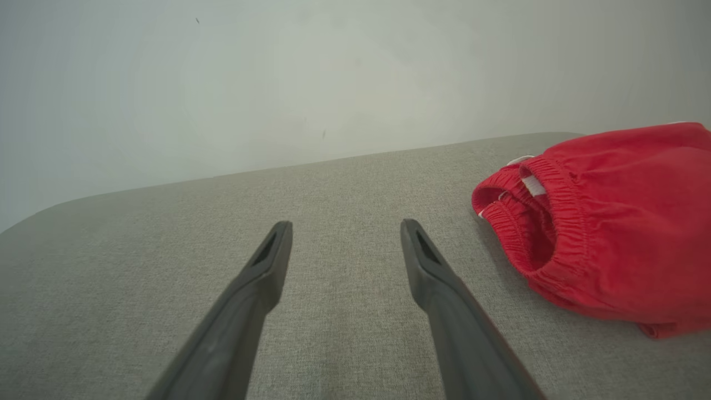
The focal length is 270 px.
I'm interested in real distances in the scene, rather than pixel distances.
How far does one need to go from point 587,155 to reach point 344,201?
0.666 feet

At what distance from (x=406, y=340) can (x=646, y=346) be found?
0.13 m

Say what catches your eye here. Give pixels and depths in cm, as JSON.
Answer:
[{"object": "garment", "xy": [611, 222], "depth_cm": 13.8}]

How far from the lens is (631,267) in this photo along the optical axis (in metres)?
0.13

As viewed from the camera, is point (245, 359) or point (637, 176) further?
point (637, 176)

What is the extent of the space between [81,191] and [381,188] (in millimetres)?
784

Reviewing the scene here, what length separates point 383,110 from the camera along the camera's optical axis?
0.52m

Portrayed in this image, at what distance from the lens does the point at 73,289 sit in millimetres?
244

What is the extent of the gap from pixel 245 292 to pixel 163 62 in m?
0.63

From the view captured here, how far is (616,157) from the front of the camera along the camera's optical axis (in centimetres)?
16.3

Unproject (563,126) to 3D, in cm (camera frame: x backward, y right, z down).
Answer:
(-51.7, 40.2, -18.6)

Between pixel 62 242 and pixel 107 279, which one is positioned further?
pixel 62 242

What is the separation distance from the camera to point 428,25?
44.7cm

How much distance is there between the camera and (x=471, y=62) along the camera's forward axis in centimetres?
47.1

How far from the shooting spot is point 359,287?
201 mm

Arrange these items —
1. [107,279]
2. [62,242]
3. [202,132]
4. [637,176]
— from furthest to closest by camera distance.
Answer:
[202,132], [62,242], [107,279], [637,176]

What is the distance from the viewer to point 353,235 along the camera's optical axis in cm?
24.5

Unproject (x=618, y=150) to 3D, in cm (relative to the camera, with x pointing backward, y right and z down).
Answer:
(-16.9, 17.0, -4.7)
